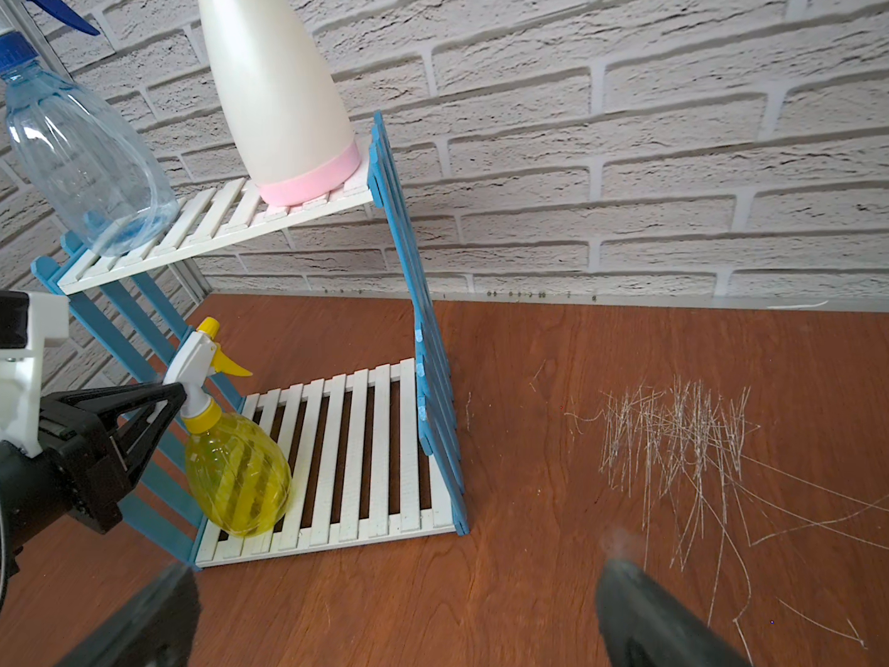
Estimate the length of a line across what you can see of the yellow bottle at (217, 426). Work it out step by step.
Real span ≈ 19.8 cm
Opposite edges: (183, 344), (262, 532)
Span in pixels = √((262 - 183)² + (532 - 344)²) = 204 px
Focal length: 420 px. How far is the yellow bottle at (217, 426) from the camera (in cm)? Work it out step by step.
Depth = focal length × real span / span in pixels = 420 × 19.8 / 204 = 40.8 cm
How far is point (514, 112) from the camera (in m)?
0.47
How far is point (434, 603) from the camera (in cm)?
37.1
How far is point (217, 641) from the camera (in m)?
0.40
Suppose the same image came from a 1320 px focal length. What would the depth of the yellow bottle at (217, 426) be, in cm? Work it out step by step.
Depth = focal length × real span / span in pixels = 1320 × 19.8 / 204 = 128.1 cm
